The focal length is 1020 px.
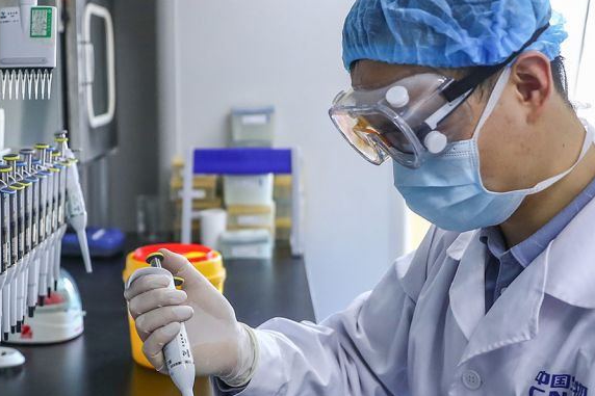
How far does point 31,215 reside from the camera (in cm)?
158

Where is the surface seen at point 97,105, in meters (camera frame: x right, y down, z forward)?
(-0.62, -0.28, 3.13)

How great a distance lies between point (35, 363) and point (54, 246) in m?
0.53

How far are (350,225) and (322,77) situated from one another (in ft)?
1.79

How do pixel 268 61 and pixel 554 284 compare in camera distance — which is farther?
pixel 268 61

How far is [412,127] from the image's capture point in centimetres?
129

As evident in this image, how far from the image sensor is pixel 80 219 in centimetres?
185

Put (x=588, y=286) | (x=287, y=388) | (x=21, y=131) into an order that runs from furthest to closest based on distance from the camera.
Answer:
(x=21, y=131) > (x=287, y=388) > (x=588, y=286)

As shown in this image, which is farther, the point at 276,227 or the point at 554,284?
the point at 276,227

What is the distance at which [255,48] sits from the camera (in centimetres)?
372

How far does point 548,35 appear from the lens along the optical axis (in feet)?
4.38

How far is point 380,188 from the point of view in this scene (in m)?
3.78

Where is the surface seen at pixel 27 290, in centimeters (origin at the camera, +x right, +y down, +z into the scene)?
(-45, 15, 165)

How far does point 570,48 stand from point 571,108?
3041mm

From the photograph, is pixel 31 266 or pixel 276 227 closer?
pixel 31 266

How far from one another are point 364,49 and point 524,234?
341mm

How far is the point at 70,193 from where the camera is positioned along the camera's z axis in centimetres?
184

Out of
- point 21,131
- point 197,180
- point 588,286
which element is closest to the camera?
point 588,286

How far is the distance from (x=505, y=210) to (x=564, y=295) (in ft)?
0.49

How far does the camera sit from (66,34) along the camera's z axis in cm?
280

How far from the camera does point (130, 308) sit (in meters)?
1.48

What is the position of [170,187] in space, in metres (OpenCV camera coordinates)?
(-0.47, -0.04, 3.74)

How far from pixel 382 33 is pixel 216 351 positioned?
0.54 m
